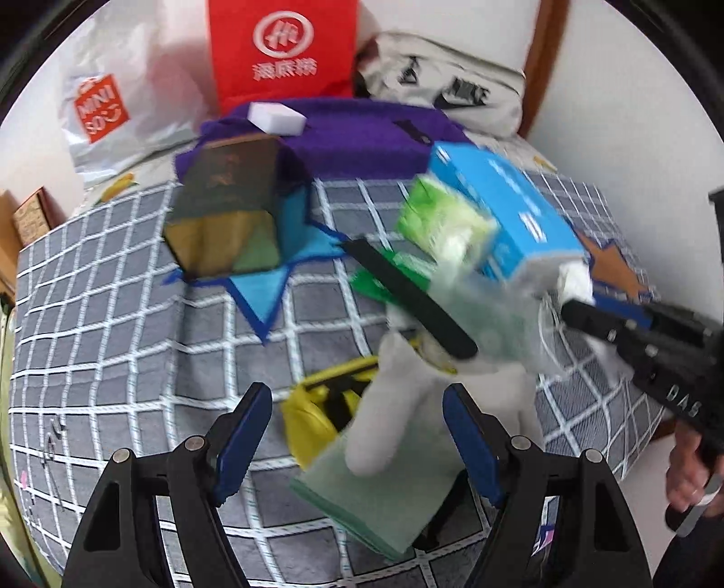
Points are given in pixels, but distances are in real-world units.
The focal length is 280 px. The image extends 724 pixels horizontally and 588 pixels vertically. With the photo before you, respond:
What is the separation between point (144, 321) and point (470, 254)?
0.25 meters

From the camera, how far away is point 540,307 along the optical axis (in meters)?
0.20

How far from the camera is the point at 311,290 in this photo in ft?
0.63

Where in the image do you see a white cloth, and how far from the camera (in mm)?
(407,407), 99 mm

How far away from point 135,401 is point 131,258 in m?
0.14

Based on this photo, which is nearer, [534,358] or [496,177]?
[534,358]

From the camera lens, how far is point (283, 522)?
4.43 inches

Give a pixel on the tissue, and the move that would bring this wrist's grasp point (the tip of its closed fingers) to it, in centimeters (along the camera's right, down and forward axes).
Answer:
(575, 281), offset (13.6, -5.5, 0.3)

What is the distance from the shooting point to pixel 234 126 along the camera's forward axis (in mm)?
291

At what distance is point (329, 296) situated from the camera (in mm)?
191

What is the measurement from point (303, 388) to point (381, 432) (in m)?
0.06

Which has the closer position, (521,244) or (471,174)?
(521,244)

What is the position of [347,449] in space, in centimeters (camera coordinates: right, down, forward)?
(-0.4, 5.0, 9.5)

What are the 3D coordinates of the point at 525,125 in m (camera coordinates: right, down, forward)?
(0.468, -0.527, 0.538)

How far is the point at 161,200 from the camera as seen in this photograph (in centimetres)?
22.4

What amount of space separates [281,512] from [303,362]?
8.9 centimetres

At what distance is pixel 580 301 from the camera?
0.12 meters

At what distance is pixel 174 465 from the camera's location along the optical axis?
0.06m

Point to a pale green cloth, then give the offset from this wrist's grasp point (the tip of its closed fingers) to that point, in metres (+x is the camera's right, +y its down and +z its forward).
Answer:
(376,489), offset (0.008, 0.038, -0.032)

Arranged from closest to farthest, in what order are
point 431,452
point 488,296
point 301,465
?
1. point 431,452
2. point 301,465
3. point 488,296
